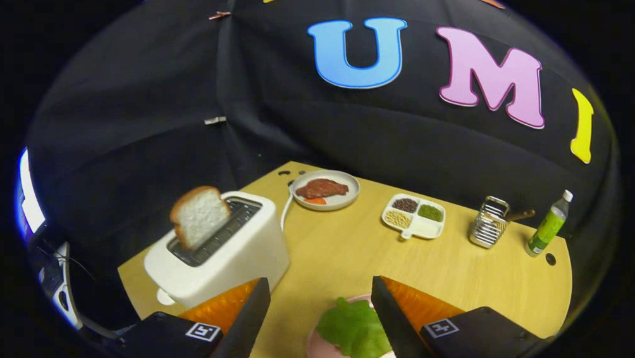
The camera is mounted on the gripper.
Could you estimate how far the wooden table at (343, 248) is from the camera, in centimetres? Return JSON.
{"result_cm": 41.5}
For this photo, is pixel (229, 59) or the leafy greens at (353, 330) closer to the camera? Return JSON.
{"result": "leafy greens at (353, 330)"}
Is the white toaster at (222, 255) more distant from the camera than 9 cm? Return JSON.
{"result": true}
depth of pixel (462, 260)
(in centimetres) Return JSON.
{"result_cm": 33.9}
